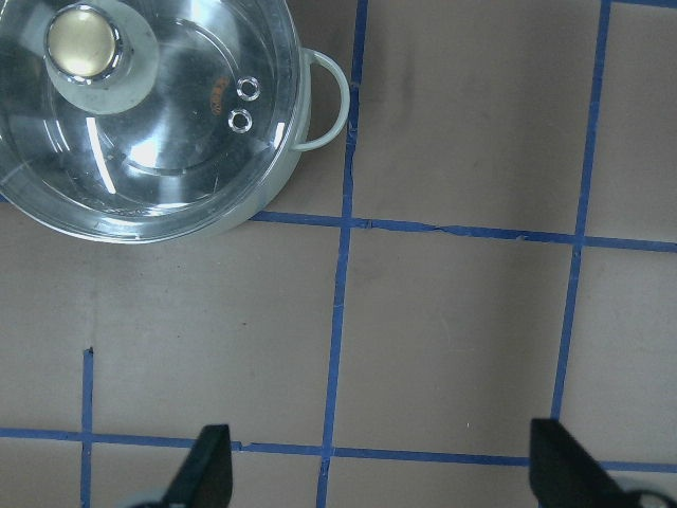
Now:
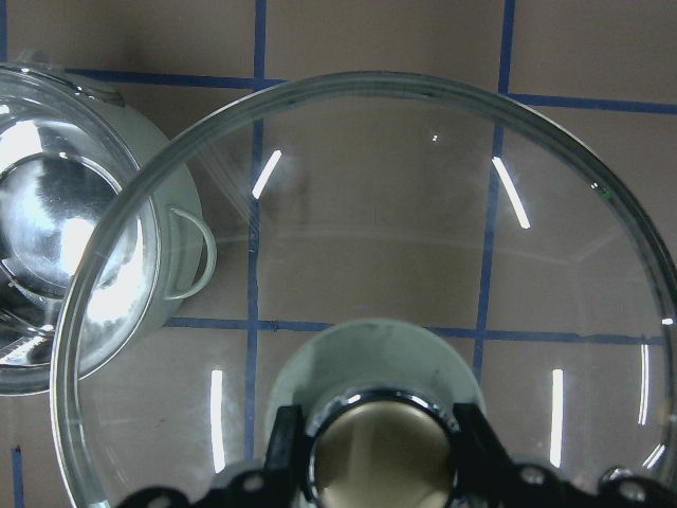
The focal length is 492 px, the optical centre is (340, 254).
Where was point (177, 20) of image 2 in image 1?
out of view
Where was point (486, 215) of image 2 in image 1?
[588, 114]
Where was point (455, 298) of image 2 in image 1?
[554, 201]
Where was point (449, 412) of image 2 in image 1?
moved
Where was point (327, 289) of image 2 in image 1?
[424, 186]
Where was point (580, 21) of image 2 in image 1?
out of view
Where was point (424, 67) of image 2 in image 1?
out of view
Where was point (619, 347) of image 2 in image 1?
out of view
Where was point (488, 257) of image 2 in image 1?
[589, 159]
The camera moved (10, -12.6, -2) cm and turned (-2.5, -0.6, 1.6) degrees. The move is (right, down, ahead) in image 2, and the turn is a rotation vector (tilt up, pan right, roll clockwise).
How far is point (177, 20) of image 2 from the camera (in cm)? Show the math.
Same point in image 1: out of view, so can't triangulate
Depth by eye ≈ 45.8 cm
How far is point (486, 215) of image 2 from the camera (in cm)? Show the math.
Same point in image 1: (588, 114)
Lens distortion: small
Corrected for the turn = (588, 114) rotated by (2.5, 0.6, -1.6) degrees = (594, 83)
Shift in y = 83 - 215 = -132 px
Pixels from centre = 83 - 254 = -171 px
Depth = (focal length × move down - pixels from centre × move ahead) / shift = (492 × (-12.6) - (-171) × (-2)) / (-132) = (-6199.2 - 342) / (-132) = -6541.2 / (-132) = 49.6 cm
